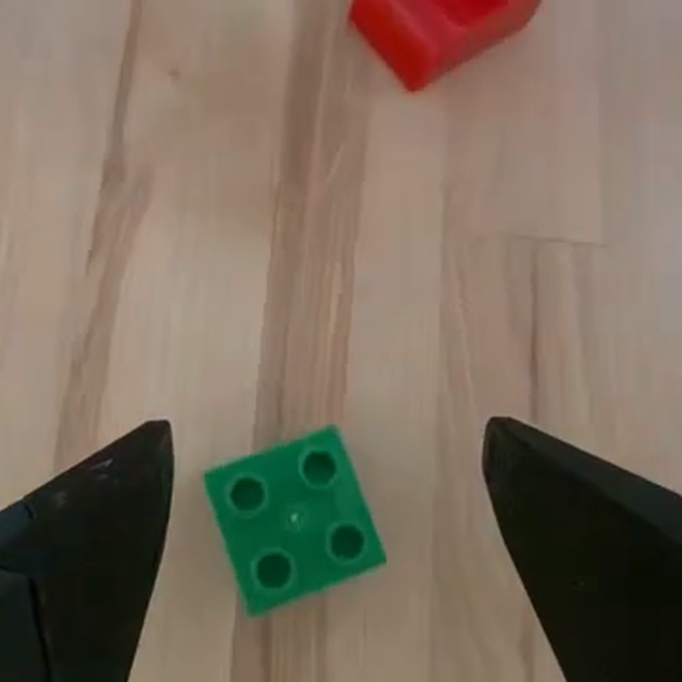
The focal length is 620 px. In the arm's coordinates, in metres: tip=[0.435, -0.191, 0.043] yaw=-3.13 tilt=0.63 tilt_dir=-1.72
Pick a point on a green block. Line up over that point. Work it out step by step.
Green block: at (294, 520)
Where the gripper would land: (310, 462)
Gap right in the picture ~ -0.003 m
Gap up in the picture ~ -0.012 m
Picture right, in the arm's axes = (cos(yaw), sin(yaw)) = (cos(-3.13), sin(-3.13)) = (-1.000, -0.012)
Picture up, in the arm's axes = (-sin(yaw), cos(yaw)) = (0.012, -1.000)
Move = gap right * picture right + gap up * picture up = -0.003 * (-1.000, -0.012) + (-0.012) * (0.012, -1.000) = (0.003, 0.012) m
Goal = tip + move = (0.435, -0.191) + (0.003, 0.012) = (0.438, -0.179) m
Length of the move = sqrt(0.003**2 + 0.012**2) = 0.012 m
Lined up before moving (within 0.02 m)? 0.012 < 0.02, so yes
